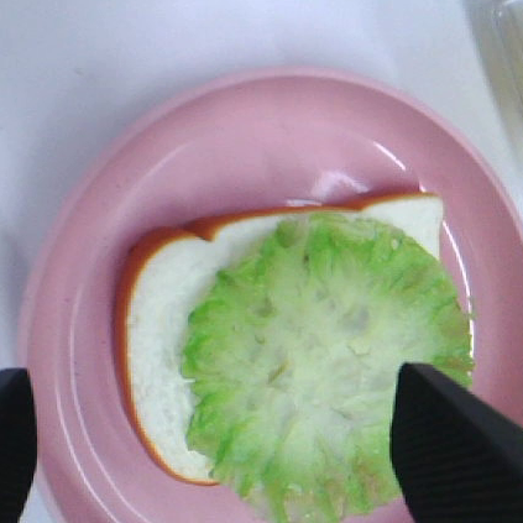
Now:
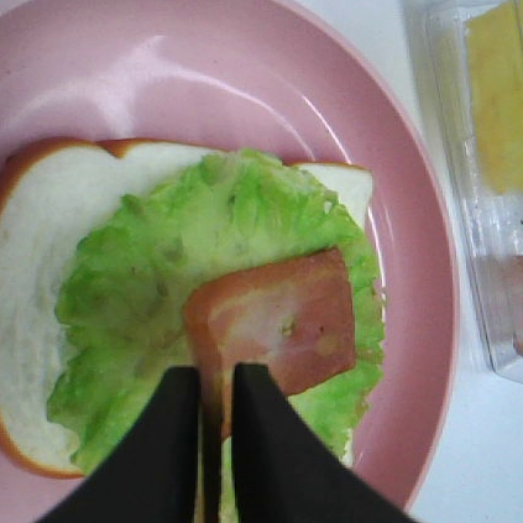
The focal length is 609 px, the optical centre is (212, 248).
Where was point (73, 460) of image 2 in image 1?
[211, 475]
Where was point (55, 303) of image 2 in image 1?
[179, 363]
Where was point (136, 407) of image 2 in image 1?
[252, 432]
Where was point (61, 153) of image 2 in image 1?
[166, 248]
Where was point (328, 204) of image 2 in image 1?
[394, 241]
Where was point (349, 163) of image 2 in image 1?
[420, 188]
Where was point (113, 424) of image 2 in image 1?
[236, 447]
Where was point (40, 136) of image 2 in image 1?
[150, 228]
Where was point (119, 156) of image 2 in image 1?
[210, 239]
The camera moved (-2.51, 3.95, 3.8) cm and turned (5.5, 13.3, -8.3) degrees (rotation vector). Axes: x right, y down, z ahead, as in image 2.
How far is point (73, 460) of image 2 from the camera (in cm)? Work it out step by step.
In image 1: (211, 475)
Lens distortion: small
Without the rotation = (211, 475) rotated by (-5.5, -13.3, 8.3) degrees = (24, 540)
Parallax in y = 540 - 460 = 80 px
Pixels from centre = 540 - 248 = 292 px
Depth = (focal length · move down - pixels from centre · move ahead) / parallax = (609 · 3.95 - 292 · 3.8) / 80 = (2405.55 - 1109.6) / 80 = 1295.95 / 80 = 16.2 cm
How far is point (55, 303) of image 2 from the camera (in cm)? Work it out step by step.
In image 1: (179, 363)
Lens distortion: small
Without the rotation = (179, 363) rotated by (-5.5, -13.3, 8.3) degrees = (8, 414)
Parallax in y = 414 - 303 = 111 px
Pixels from centre = 414 - 248 = 166 px
Depth = (focal length · move down - pixels from centre · move ahead) / parallax = (609 · 3.95 - 166 · 3.8) / 111 = (2405.55 - 630.8) / 111 = 1774.75 / 111 = 16.0 cm
